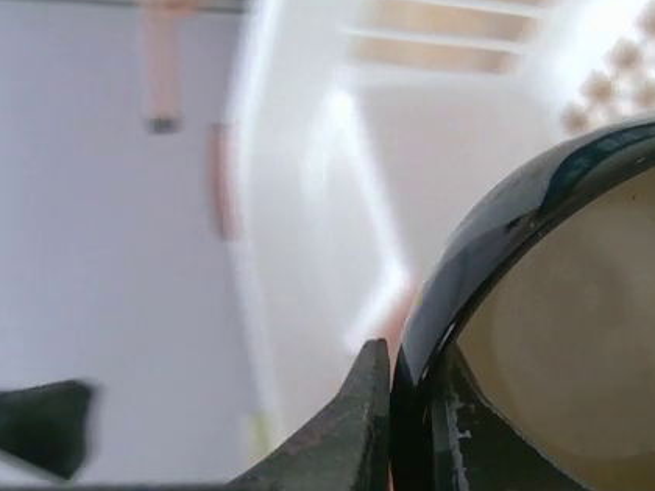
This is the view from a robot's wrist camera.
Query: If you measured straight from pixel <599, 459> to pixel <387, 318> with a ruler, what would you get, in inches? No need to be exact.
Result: 6
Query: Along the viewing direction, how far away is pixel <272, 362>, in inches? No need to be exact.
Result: 13
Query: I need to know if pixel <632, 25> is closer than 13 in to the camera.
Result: Yes
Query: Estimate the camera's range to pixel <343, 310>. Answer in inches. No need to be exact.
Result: 13
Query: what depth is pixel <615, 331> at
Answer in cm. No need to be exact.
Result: 15
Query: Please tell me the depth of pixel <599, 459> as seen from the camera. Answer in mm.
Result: 146
